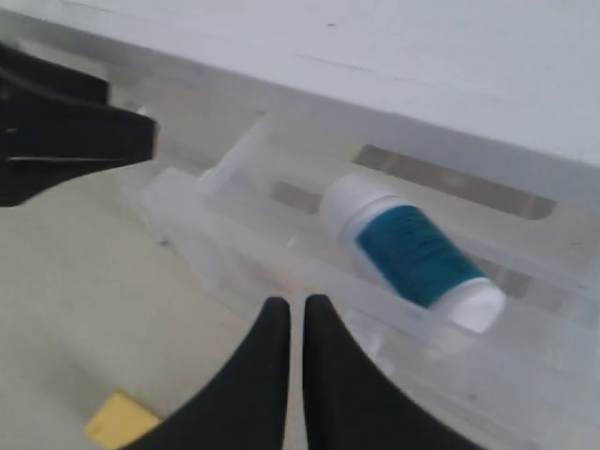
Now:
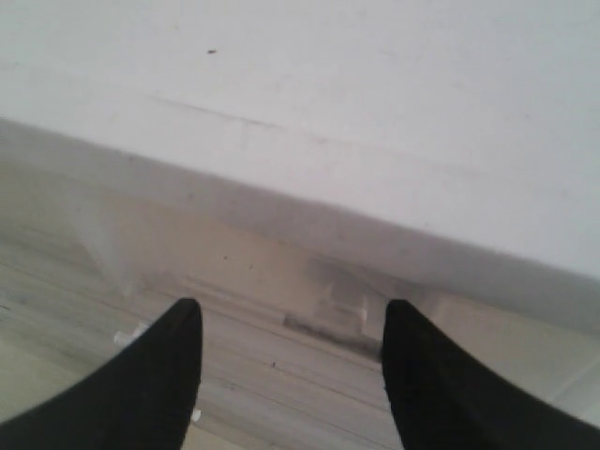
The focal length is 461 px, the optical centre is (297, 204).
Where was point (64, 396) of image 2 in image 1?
on the gripper
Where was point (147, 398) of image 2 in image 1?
on the gripper
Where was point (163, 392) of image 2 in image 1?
on the gripper
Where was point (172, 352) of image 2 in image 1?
on the gripper
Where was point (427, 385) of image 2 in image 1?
on the gripper
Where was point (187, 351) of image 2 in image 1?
on the gripper
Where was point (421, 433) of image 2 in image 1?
on the gripper
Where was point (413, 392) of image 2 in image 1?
on the gripper
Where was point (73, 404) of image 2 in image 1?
on the gripper
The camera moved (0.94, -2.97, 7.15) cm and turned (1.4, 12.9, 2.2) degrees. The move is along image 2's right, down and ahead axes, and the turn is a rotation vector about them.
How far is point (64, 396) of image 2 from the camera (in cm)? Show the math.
In image 1: it moves with the camera, so can't triangulate
Estimated depth ≈ 7.3 cm
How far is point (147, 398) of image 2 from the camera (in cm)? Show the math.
In image 1: it moves with the camera, so can't triangulate
Estimated depth ≈ 7.7 cm
